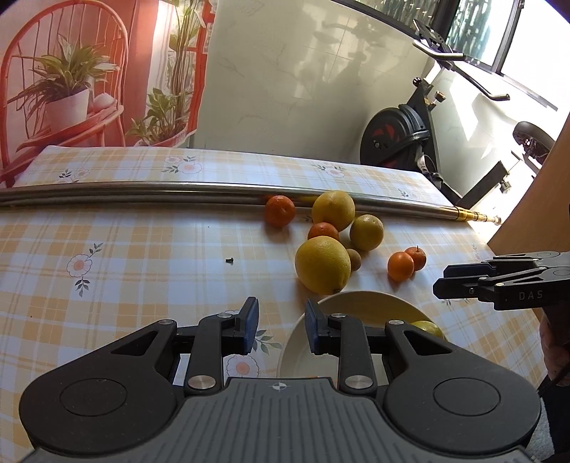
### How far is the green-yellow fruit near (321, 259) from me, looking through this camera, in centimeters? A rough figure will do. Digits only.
25

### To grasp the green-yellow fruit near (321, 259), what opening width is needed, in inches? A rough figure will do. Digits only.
2

